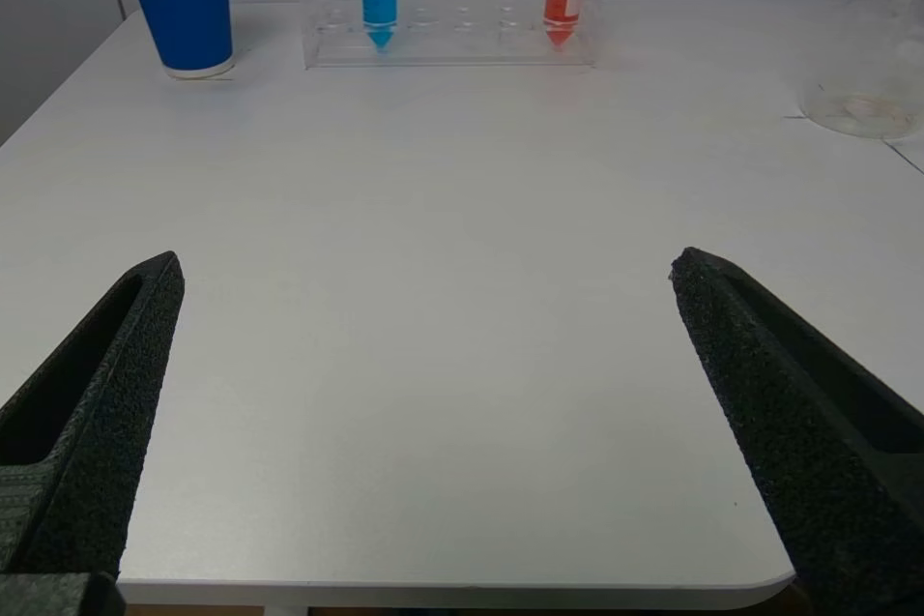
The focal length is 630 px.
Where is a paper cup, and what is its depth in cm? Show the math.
Position in the image: (184, 8)
Endpoints: (143, 12), (229, 7)
Size in pixels = sqrt((229 - 143)**2 + (12 - 7)**2) = 86 px
True size ~ 6.5 cm
Depth = focal length * true size / size in pixels = 630 * 6.5 / 86 = 47.6 cm
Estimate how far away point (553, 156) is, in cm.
40.1
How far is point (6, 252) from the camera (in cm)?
34.0
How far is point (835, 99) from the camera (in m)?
0.436
